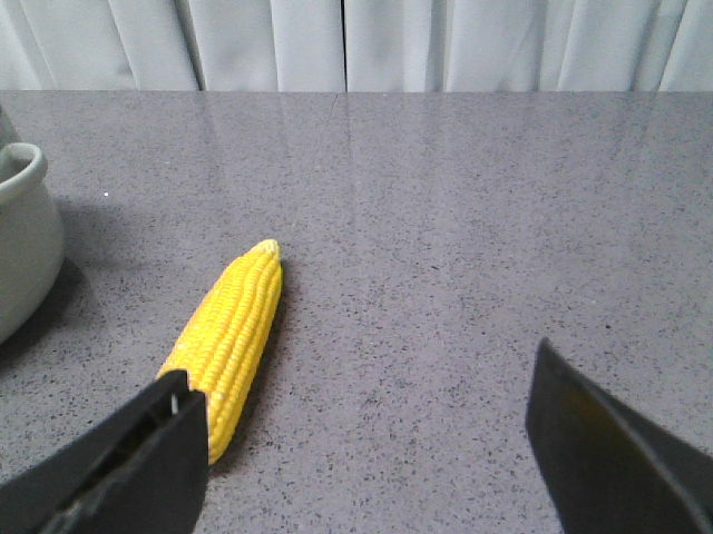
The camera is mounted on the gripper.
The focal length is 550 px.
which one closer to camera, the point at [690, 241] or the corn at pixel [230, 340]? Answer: The nearer one is the corn at pixel [230, 340].
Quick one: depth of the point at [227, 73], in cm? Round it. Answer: The camera is 73 cm from the point at [227, 73].
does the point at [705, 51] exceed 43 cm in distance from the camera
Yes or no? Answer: yes
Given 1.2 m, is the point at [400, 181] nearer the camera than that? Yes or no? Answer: yes
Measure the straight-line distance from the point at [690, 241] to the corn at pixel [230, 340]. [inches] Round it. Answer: Estimated: 15 in.
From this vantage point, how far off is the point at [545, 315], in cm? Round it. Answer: Roughly 38 cm from the viewpoint.
